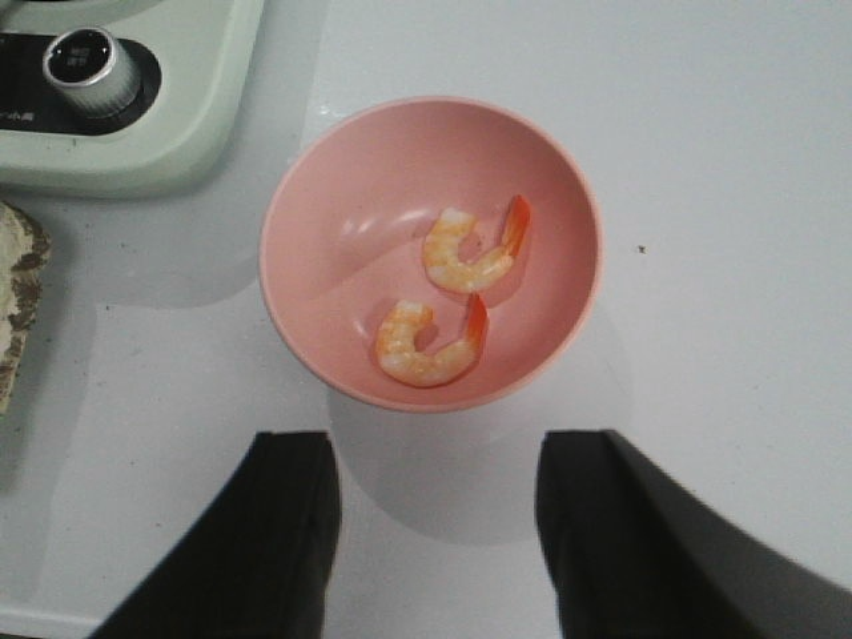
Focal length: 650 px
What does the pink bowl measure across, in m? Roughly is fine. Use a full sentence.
The pink bowl measures 0.13 m across.
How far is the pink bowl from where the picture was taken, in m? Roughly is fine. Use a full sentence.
The range from the camera to the pink bowl is 0.30 m.
